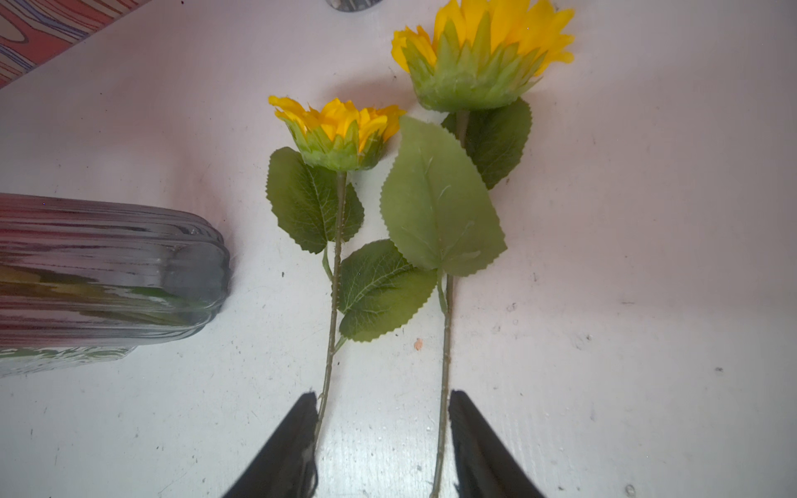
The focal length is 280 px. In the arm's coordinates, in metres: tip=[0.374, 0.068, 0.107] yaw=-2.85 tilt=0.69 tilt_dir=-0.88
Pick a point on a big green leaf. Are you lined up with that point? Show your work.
Big green leaf: pixel (386, 287)
Where the gripper would land if it went straight down: (431, 354)
Gap right in the image ≈ -0.025 m
Gap up in the image ≈ 0.040 m
Image right, in the arm's axes = (cos(yaw), sin(yaw)) = (cos(-2.85), sin(-2.85)) = (-0.958, -0.287)
Image up, in the arm's axes = (-sin(yaw), cos(yaw)) = (0.287, -0.958)
Move = gap right * image right + gap up * image up = -0.025 * (-0.958, -0.287) + 0.040 * (0.287, -0.958) = (0.035, -0.031) m
New position = tip + move = (0.374, 0.068) + (0.035, -0.031) = (0.409, 0.037) m
Length of the move = sqrt(0.035^2 + (-0.031)^2) = 0.047 m
Lined up (within 0.02 m)? 0.047 >= 0.02, so no
